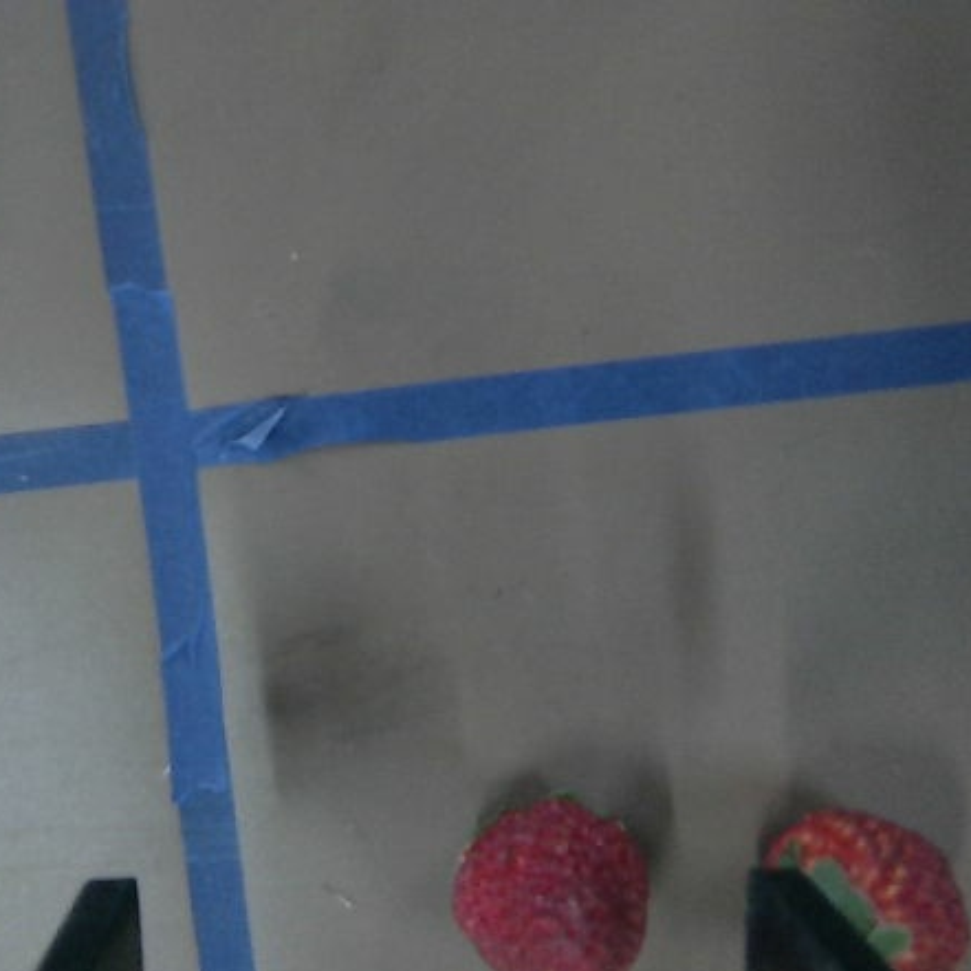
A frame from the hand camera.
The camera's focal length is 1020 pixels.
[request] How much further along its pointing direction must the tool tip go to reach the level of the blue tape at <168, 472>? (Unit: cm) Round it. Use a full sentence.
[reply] Looking down the gripper's axis, the fingertips are behind the blue tape at <168, 472> by 2cm.
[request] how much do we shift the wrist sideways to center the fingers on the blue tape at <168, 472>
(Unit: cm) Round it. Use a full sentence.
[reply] The lateral shift required before the jaws line up with the blue tape at <168, 472> is 4cm to the left.
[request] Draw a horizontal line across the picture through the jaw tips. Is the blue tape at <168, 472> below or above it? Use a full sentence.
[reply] In the picture, the blue tape at <168, 472> is above the jaw tips.
